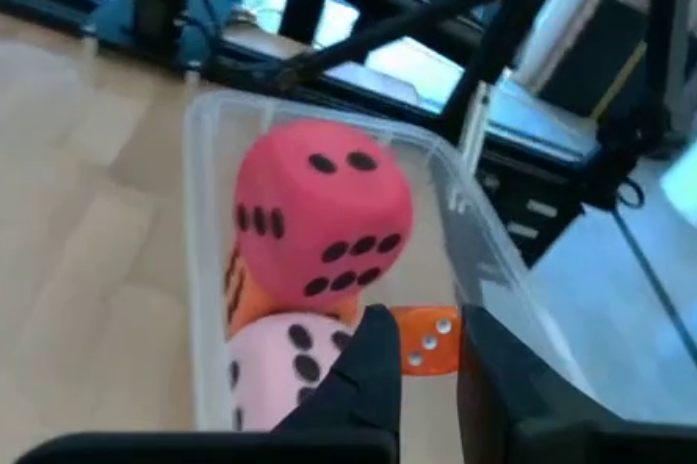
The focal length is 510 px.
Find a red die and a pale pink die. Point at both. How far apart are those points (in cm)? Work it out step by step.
Red die: at (323, 199), depth ~ 25.3 cm
Pale pink die: at (285, 347), depth ~ 27.2 cm
Offset across the image ~ 8.0 cm
Depth offset = 27.2 - 25.3 = 1.9 cm
Distance = sqrt(offset across the image**2 + depth offset**2) = sqrt(8.0**2 + 1.9**2) = 8.2 cm
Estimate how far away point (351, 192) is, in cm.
26.4
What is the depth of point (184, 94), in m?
0.551
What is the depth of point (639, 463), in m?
0.036
